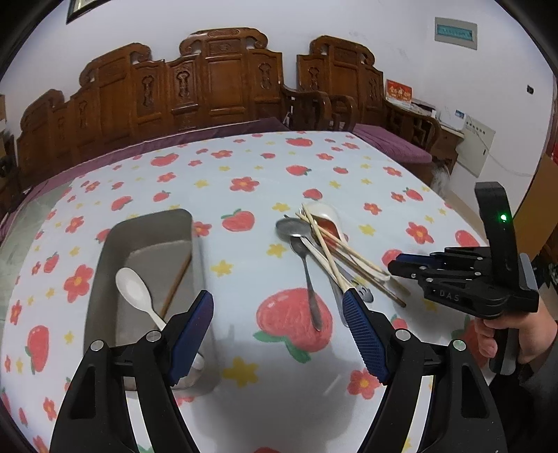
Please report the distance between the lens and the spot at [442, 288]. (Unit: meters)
Somewhere near 0.139 meters.
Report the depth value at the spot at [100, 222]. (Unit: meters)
Around 0.305 meters.
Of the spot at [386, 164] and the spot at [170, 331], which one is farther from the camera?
The spot at [386, 164] is deeper.
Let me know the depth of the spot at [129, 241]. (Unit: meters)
Depth: 0.244 meters.
